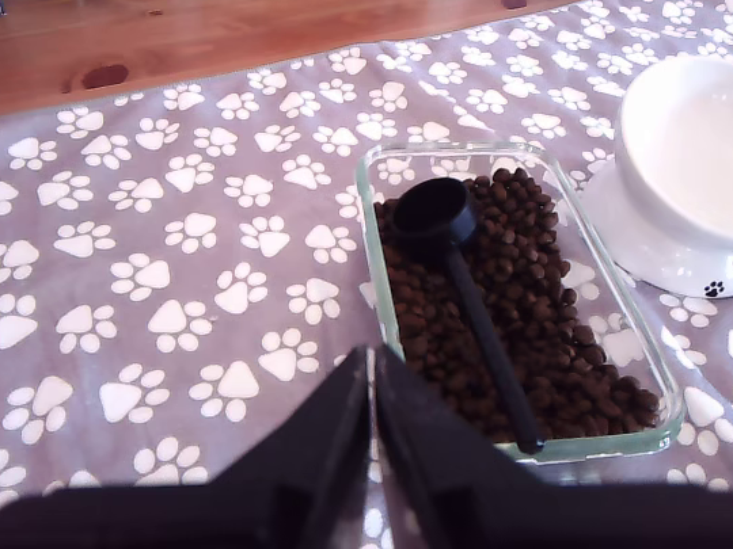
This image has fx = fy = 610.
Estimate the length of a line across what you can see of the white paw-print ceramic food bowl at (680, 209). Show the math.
Actual span ≈ 14.9 cm
Opposite edges: (678, 58), (678, 293)
Apparent span = 293 - 58 = 235 px
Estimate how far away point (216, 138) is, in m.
0.44
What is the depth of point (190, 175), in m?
0.41
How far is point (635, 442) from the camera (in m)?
0.24
